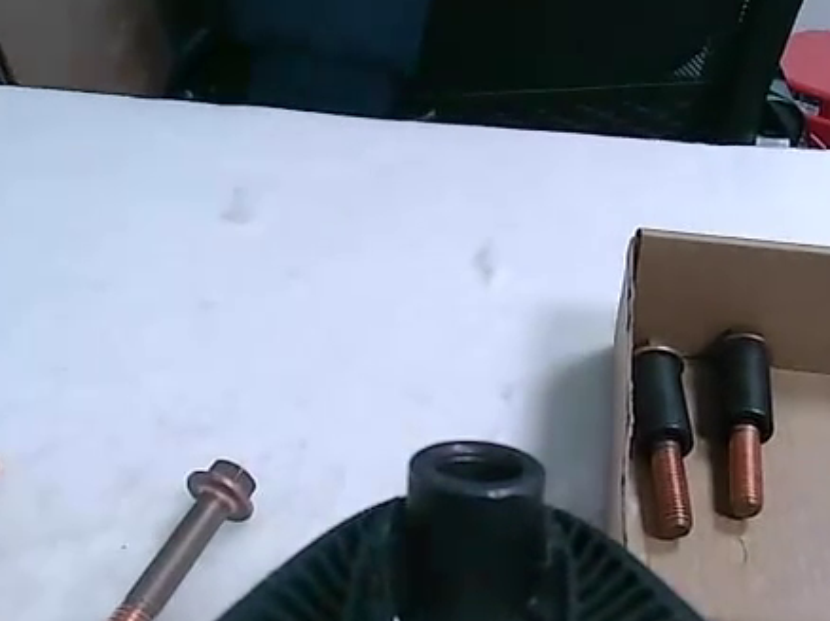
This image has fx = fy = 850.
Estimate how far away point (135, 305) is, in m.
0.33
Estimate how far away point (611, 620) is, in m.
0.10
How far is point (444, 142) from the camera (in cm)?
44.2
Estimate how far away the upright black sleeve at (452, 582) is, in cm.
11.8
